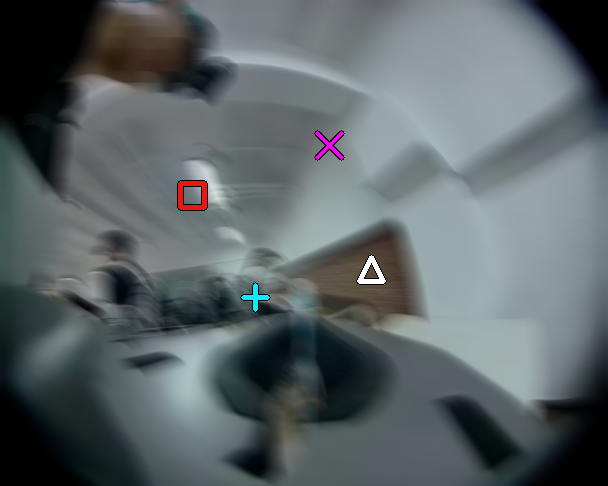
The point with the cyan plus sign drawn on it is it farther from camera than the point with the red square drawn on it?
No

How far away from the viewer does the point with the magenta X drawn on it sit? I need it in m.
Around 1.39 m

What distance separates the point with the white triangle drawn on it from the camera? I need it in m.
Around 1.31 m

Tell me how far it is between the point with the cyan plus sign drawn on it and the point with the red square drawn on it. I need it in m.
Around 2.99 m

